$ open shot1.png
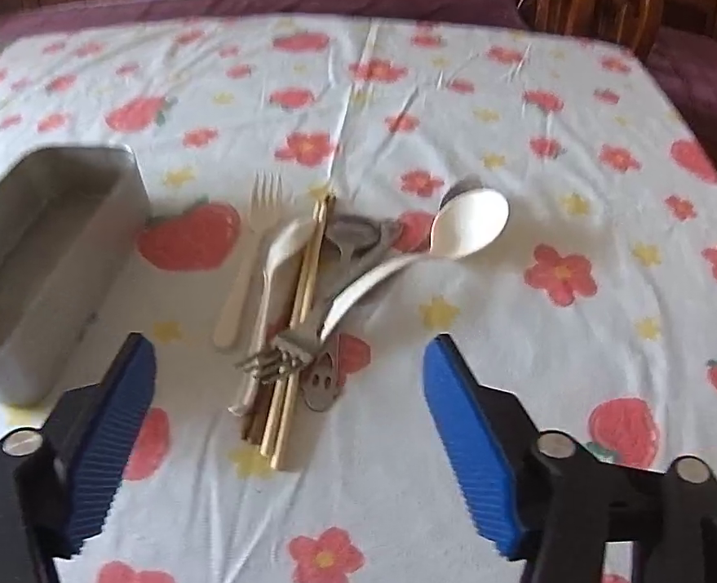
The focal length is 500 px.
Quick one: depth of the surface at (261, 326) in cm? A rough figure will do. 30 cm
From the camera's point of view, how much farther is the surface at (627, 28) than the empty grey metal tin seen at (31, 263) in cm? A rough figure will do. 42 cm
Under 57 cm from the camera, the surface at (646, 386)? Yes
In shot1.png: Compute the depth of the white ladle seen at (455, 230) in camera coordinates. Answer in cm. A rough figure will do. 36 cm
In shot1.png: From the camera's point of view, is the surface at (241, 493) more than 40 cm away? No
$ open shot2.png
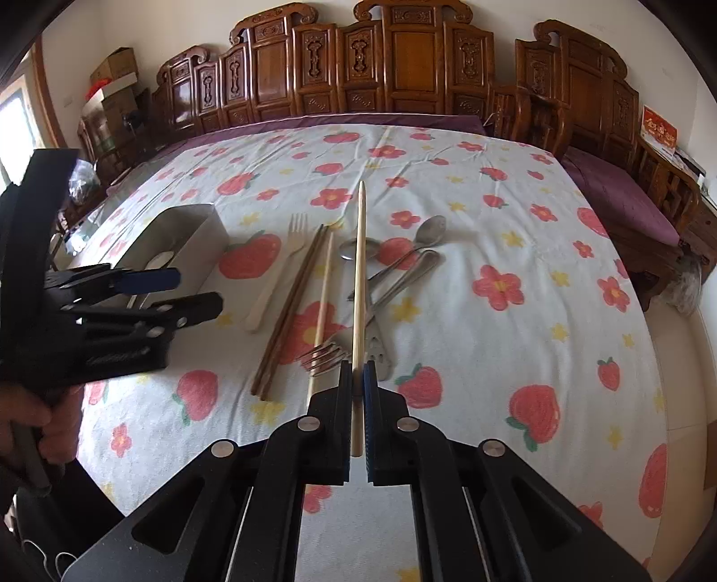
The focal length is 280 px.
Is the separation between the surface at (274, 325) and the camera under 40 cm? Yes
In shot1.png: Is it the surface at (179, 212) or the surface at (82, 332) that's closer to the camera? The surface at (82, 332)
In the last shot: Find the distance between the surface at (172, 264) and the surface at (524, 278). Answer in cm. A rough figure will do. 36 cm
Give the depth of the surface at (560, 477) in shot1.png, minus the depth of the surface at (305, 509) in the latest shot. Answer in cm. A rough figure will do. -7 cm
